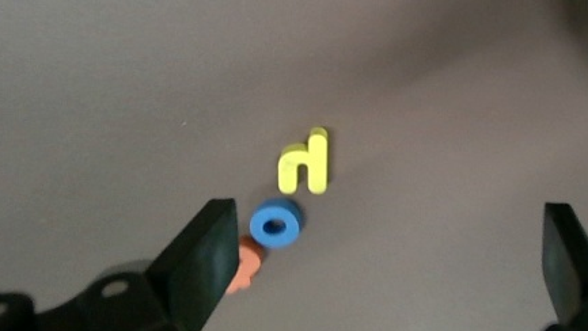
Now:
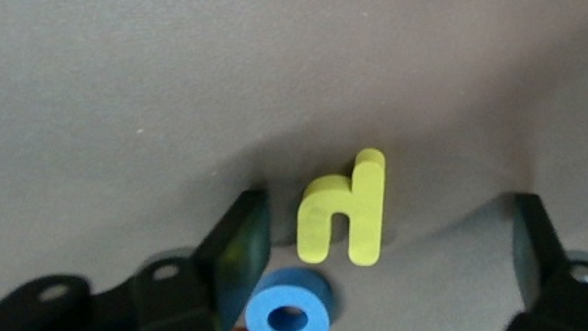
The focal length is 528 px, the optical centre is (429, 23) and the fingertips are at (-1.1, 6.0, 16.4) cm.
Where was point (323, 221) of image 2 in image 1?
[293, 169]
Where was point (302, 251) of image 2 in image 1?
[281, 186]
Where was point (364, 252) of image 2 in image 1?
[317, 186]
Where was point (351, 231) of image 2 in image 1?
[309, 174]
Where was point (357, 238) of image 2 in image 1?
[313, 178]
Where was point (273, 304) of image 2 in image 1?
[265, 219]
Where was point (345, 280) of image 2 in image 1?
[307, 203]
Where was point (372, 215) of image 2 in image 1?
[321, 165]
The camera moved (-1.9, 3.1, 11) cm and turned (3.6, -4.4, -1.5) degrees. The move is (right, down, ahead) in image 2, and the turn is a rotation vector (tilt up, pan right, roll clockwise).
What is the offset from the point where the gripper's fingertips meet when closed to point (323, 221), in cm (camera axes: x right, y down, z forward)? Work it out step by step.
In image 1: (293, 169)
Lens distortion: small
Without the rotation = (293, 169) rotated by (-3.6, 4.4, 1.5) degrees = (329, 199)
Shift in y = 199 - 221 = -22 px
Pixels from centre = 199 - 23 = 176 px
Depth = (focal length × move down - pixels from centre × move ahead) / shift = (528 × 3.1 - 176 × 11) / (-22) = (1636.8 - 1936) / (-22) = -299.2 / (-22) = 13.6 cm
Right of the camera = (x - centre x) × depth / focal length = (323 - 429) × 13.6 / 528 = -2.7 cm
Down from the camera = (y - centre y) × depth / focal length = (221 - 23) × 13.6 / 528 = 5.1 cm
Offset = (right, down, depth) - fingertips = (-2.7, 5.1, 13.6) - (-1.1, 6.0, 16.4) = (-1.6, -0.9, -2.8) cm
Between the fingers? maybe
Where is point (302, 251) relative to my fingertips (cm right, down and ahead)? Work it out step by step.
In image 1: (281, 186)
Lens distortion: small
Without the rotation = (281, 186) rotated by (-3.6, 4.4, 1.5) degrees = (317, 216)
Shift in y = 216 - 251 = -35 px
Pixels from centre = 216 - 23 = 193 px
Depth = (focal length × move down - pixels from centre × move ahead) / shift = (528 × 3.1 - 193 × 11) / (-35) = (1636.8 - 2123) / (-35) = -486.2 / (-35) = 13.9 cm
Right of the camera = (x - centre x) × depth / focal length = (302 - 429) × 13.9 / 528 = -3.3 cm
Down from the camera = (y - centre y) × depth / focal length = (251 - 23) × 13.9 / 528 = 6.0 cm
Offset = (right, down, depth) - fingertips = (-3.3, 6.0, 13.9) - (-1.1, 6.0, 16.4) = (-2.2, 0.0, -2.5) cm
Between the fingers? maybe
